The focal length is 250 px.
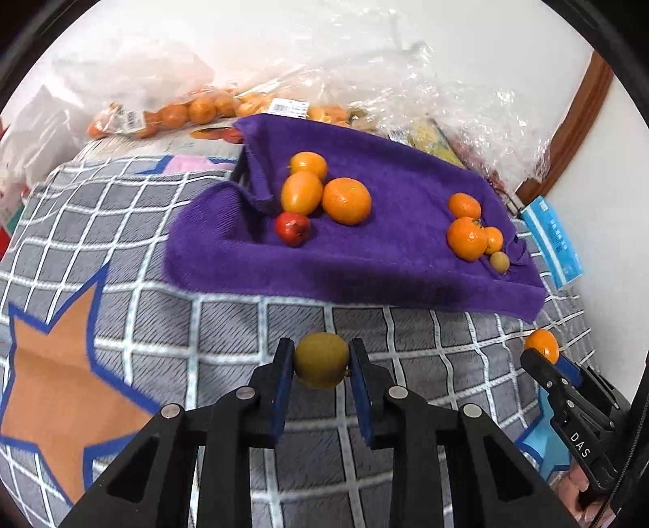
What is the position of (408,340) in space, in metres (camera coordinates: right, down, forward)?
(0.061, 0.041, 0.164)

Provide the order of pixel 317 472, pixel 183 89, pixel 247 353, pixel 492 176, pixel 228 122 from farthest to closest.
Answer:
pixel 492 176 → pixel 228 122 → pixel 183 89 → pixel 247 353 → pixel 317 472

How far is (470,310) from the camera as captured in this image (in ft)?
0.620

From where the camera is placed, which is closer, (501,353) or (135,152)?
(501,353)

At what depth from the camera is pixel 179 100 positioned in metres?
0.229

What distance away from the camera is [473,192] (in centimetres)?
29.6

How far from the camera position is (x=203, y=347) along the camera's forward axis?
127mm

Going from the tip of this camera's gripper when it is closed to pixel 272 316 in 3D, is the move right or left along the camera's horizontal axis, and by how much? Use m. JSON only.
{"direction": "left", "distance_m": 0.029}

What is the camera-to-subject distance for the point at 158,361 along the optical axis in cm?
11.0

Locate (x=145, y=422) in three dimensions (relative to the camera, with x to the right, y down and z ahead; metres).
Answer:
(-0.091, 0.073, 0.091)

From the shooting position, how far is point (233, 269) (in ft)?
0.440

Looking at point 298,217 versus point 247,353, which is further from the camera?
point 298,217

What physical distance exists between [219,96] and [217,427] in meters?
0.401

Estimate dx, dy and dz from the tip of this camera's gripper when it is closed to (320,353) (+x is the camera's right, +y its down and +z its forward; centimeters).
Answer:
(0.0, -0.4, -2.4)

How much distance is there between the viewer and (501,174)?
1.149ft

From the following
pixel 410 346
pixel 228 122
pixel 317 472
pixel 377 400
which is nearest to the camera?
pixel 377 400

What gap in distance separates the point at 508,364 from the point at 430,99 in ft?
1.194

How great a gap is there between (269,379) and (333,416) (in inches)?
2.44

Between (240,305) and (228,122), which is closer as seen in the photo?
(240,305)

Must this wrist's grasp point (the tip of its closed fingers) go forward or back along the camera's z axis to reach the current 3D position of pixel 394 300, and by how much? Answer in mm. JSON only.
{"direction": "forward", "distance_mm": 37}

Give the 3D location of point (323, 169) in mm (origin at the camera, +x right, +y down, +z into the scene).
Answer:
(3, -99, 206)

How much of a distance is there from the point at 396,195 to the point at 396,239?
7.0 cm

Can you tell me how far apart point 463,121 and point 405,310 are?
1.058 ft

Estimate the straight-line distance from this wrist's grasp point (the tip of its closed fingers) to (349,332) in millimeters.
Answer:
31

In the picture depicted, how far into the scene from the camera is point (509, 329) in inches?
7.60

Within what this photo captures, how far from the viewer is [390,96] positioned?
283 millimetres

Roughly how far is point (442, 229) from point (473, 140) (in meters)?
0.197
